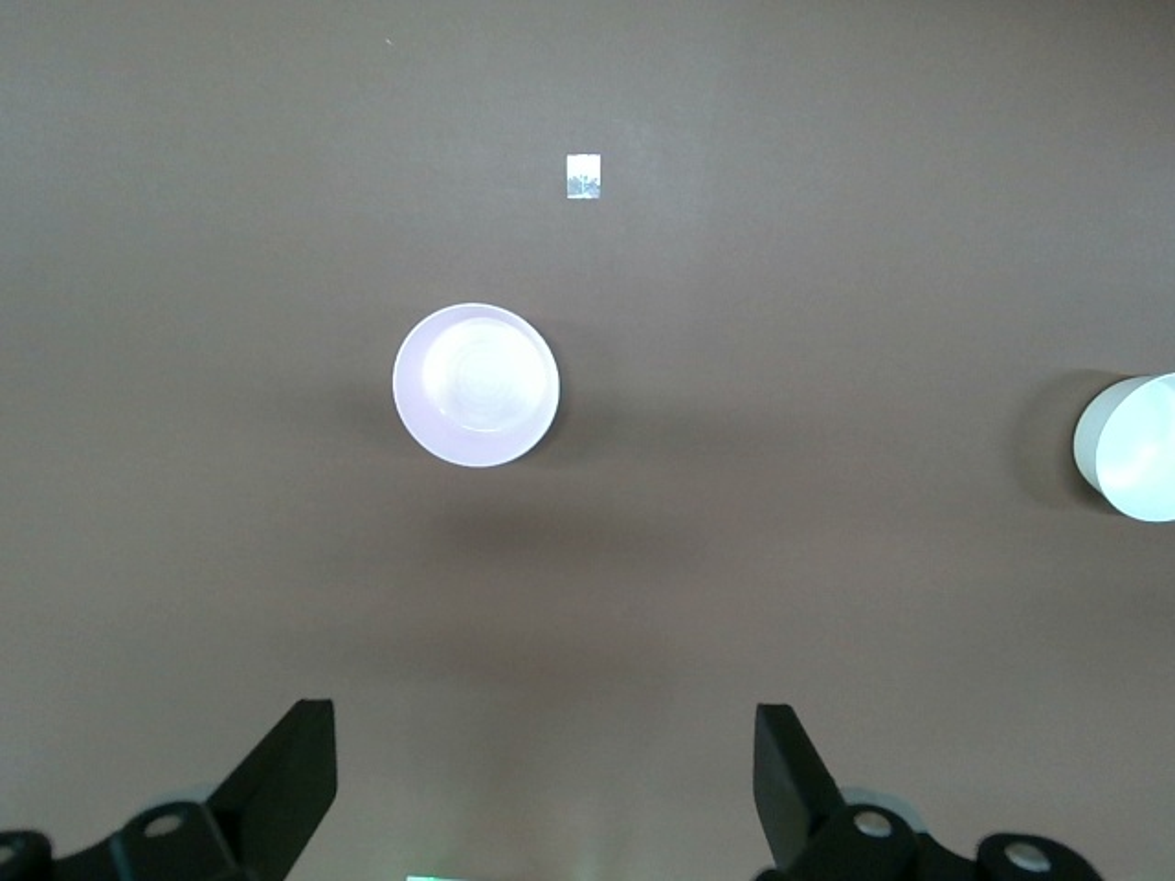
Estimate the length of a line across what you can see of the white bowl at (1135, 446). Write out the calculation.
True size ≈ 10.6 cm
Edges: (1123, 380), (1123, 514)
Apparent size = 514 - 380 = 134 px
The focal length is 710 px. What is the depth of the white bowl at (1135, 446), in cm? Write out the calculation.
Distance = focal length × true size / apparent size = 710 × 10.6 / 134 = 56.2 cm
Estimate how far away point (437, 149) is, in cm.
51.4
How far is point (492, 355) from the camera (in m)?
0.552
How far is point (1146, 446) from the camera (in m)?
0.552
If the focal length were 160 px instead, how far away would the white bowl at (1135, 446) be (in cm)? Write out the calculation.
Distance = focal length × true size / apparent size = 160 × 10.6 / 134 = 12.7 cm
